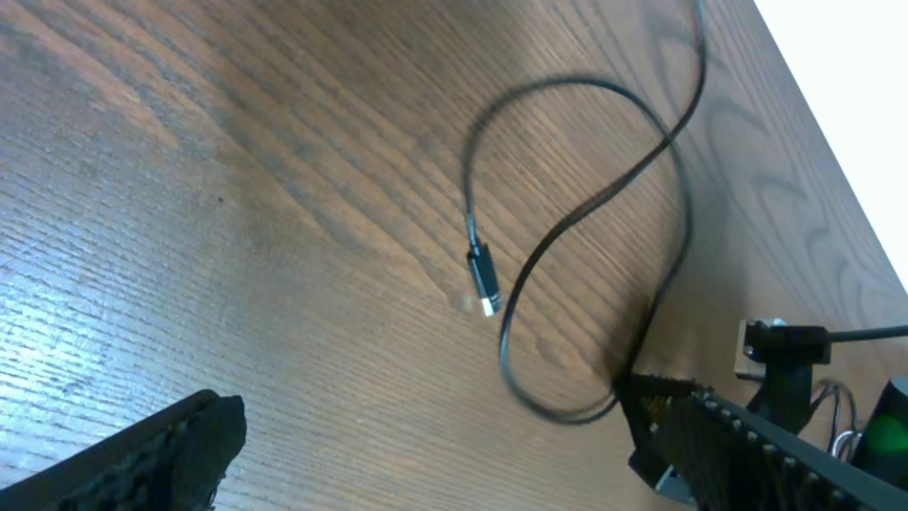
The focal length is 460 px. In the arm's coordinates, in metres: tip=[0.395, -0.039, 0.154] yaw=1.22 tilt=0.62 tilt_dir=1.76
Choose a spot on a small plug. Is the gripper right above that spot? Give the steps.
Small plug: at (480, 263)
Spot straight below the gripper: (285, 279)
Offset right in the image: about 0.116 m
Offset up in the image: about 0.001 m
Image right, in the arm's axes = (cos(yaw), sin(yaw)) = (cos(1.22), sin(1.22)) = (0.344, 0.939)
Image up, in the arm's axes = (-sin(yaw), cos(yaw)) = (-0.939, 0.344)
Move = offset right * image right + offset up * image up = 0.116 * (0.344, 0.939) + 0.001 * (-0.939, 0.344) = (0.039, 0.109) m
Target = tip + move = (0.395, -0.039) + (0.039, 0.109) = (0.434, 0.070) m
Length of the move = sqrt(0.039^2 + 0.109^2) = 0.116 m
Lined up (within 0.02 m)? 0.116 >= 0.02, so no
